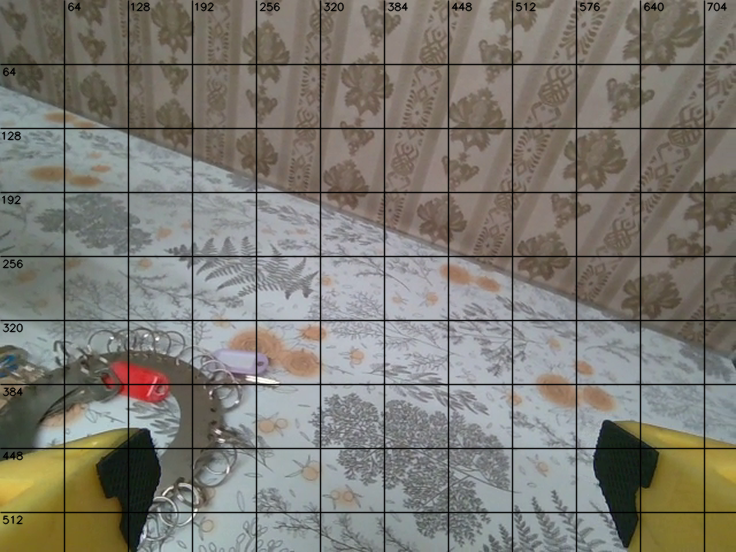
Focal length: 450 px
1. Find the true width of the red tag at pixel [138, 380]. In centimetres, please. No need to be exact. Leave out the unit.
2
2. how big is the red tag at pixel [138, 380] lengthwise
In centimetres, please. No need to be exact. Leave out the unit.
4
